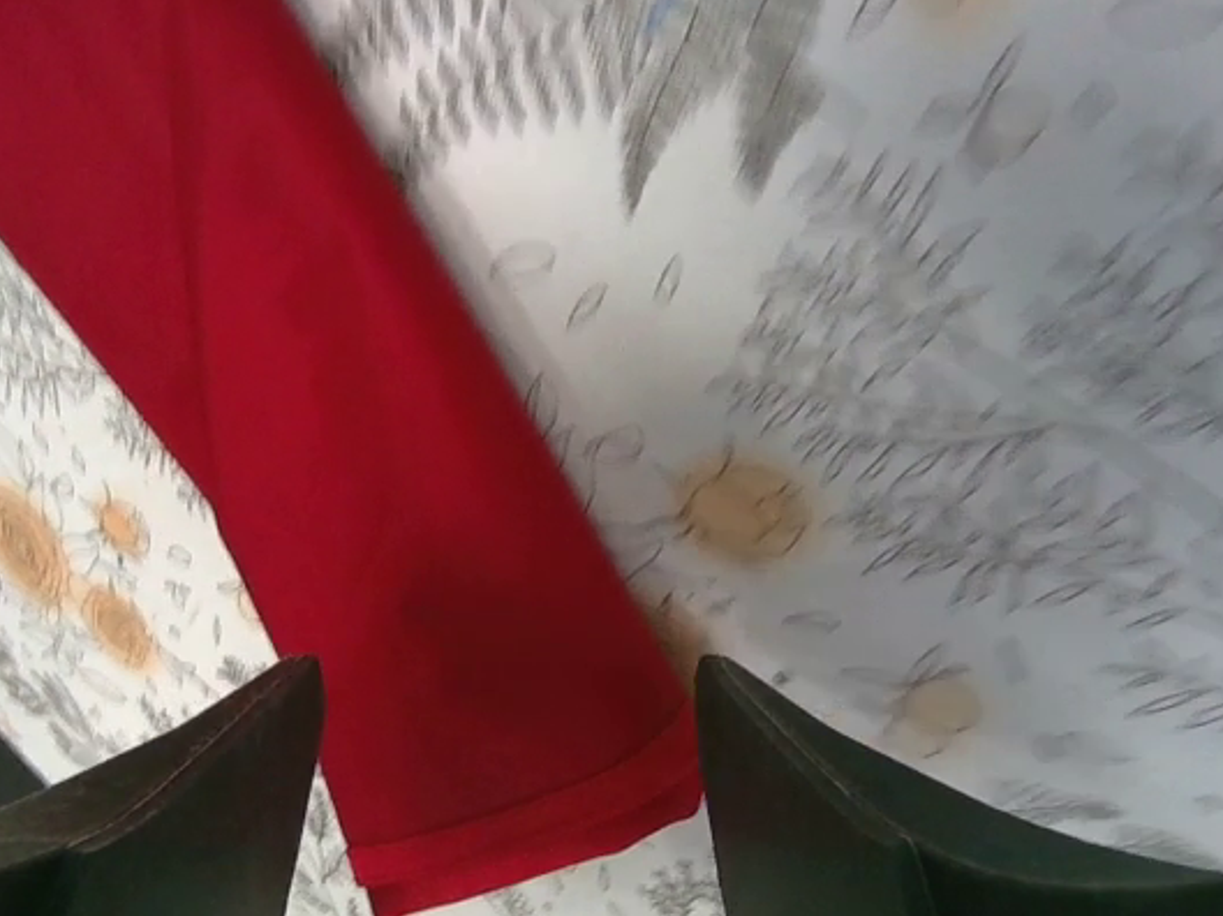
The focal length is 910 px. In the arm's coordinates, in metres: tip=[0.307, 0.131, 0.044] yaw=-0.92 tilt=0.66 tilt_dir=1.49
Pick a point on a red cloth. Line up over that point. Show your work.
Red cloth: at (167, 156)
Where the gripper would land: (562, 624)
Offset right in the picture ≈ -0.085 m
Offset up in the picture ≈ 0.077 m
Picture right, in the arm's axes = (cos(yaw), sin(yaw)) = (cos(-0.92), sin(-0.92)) = (0.606, -0.796)
Picture up, in the arm's axes = (-sin(yaw), cos(yaw)) = (0.796, 0.606)
Move = offset right × picture right + offset up × picture up = -0.085 × (0.606, -0.796) + 0.077 × (0.796, 0.606) = (0.010, 0.114) m
Goal = tip + move = (0.307, 0.131) + (0.010, 0.114) = (0.317, 0.245) m
Length of the move = √(0.010² + 0.114²) = 0.114 m
Lined up to begin with (within 0.02 m)? 0.114 ≥ 0.02, so no
